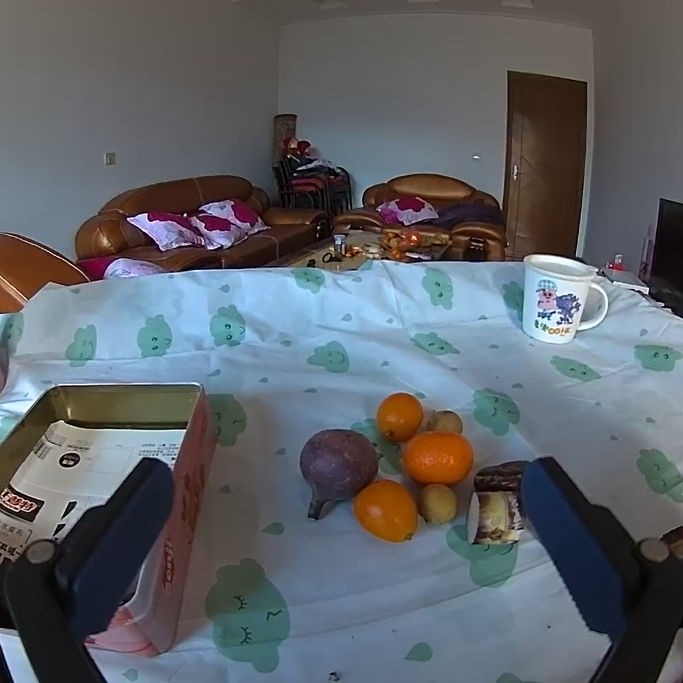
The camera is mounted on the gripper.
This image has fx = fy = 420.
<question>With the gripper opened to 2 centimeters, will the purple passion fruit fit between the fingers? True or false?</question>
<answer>false</answer>
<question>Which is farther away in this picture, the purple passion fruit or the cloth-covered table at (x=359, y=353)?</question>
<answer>The cloth-covered table, I'd say.</answer>
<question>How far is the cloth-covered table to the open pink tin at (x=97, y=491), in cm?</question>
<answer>It comes to 30 centimeters.</answer>
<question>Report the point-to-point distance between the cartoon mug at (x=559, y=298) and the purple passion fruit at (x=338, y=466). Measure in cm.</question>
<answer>Straight line: 37 centimeters.</answer>
